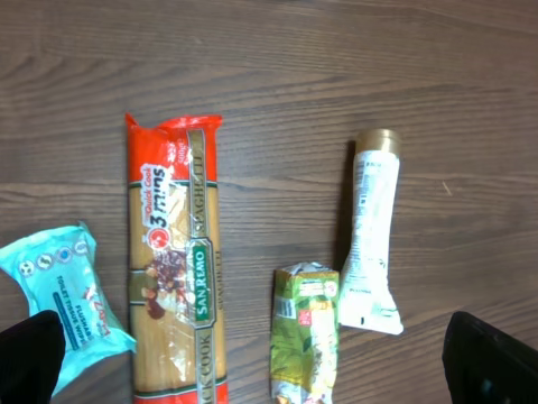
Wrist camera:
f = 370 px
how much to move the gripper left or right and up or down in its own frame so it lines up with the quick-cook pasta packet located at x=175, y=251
Left: 6.3 centimetres, down: 10.8 centimetres.
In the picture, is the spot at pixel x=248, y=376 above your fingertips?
No.
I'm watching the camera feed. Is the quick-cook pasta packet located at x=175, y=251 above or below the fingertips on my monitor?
Above.
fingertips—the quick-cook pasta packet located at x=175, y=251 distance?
Approximately 23.4 centimetres.
